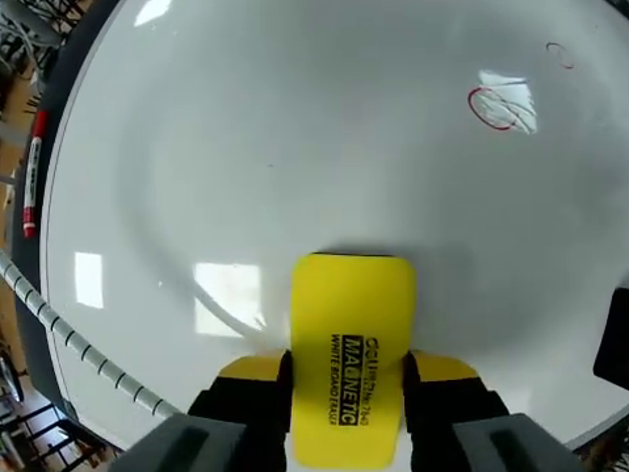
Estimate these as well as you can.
The photo places the eraser @ <353, 347> at a depth of 4.1 in.
In this image, the depth of point <478, 175> is roughly 5.0 in.
Point <313, 165> lies at roughly 5.3 in from the camera.
The camera sees point <167, 289> at a depth of 5.6 in.
The distance between the lens and point <355, 4> is 5.5 in.
